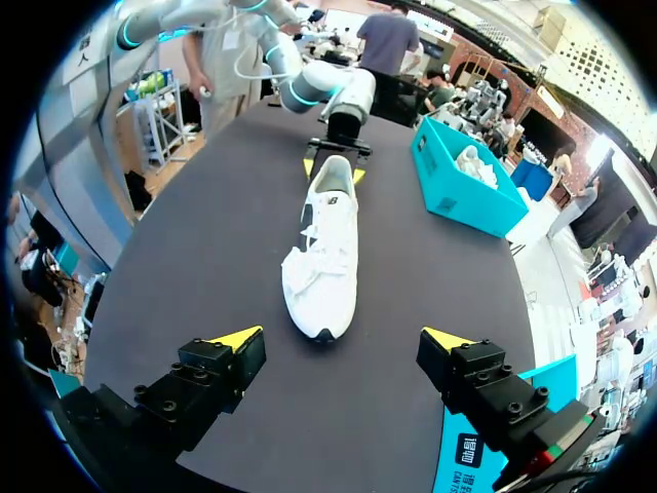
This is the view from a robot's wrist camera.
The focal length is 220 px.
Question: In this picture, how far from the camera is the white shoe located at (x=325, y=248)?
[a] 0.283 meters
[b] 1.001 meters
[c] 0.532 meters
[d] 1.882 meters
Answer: [a]

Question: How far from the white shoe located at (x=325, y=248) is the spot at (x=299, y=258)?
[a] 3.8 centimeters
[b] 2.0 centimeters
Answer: [a]

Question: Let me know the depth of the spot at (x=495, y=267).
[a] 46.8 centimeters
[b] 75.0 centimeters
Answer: [a]

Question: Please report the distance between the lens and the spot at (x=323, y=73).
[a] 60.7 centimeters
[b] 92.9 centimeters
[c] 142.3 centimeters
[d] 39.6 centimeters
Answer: [d]

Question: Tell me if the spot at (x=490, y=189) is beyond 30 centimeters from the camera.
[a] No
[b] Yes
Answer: [b]

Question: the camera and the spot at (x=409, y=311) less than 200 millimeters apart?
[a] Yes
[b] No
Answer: [b]

